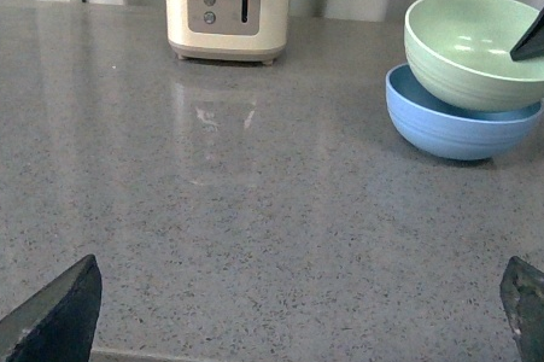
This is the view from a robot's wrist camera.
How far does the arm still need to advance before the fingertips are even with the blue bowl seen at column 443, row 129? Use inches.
approx. 10.8 in
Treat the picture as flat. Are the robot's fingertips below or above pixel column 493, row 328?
above
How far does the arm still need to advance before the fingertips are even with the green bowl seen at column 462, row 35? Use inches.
approx. 15.2 in
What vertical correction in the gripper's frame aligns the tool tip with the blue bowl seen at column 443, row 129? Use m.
down by 0.094 m
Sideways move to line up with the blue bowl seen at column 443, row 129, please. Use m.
right by 0.146 m
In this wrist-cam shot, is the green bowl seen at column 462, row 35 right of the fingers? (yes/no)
yes
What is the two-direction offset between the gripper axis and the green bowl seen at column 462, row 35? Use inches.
right by 7.6 in and down by 1.8 in
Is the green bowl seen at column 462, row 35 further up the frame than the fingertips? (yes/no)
yes
